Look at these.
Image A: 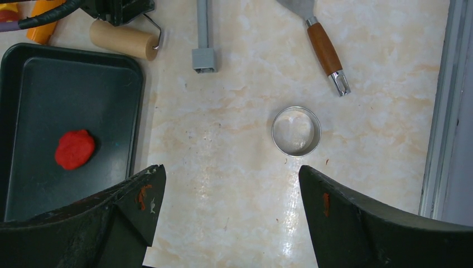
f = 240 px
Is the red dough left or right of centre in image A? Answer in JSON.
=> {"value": "left"}
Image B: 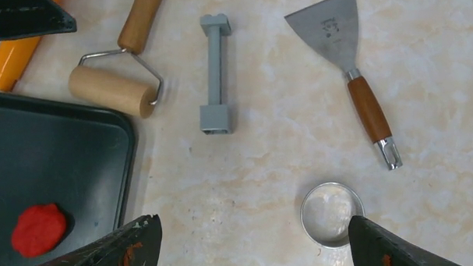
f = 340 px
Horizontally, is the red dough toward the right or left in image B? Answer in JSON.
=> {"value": "left"}
